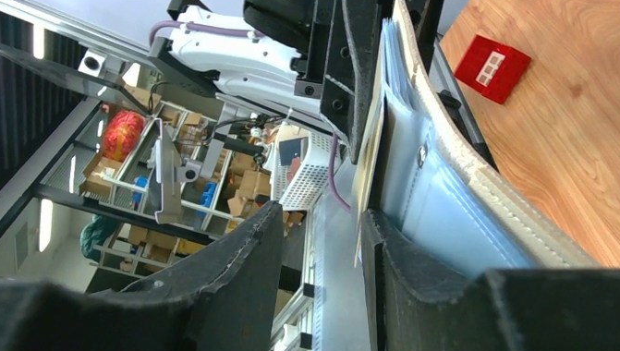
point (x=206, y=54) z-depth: 44.4 cm
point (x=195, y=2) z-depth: 47.7 cm
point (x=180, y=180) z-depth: 93.7 cm
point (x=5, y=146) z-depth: 394.5 cm
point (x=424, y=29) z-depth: 22.1 cm
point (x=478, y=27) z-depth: 58.6 cm
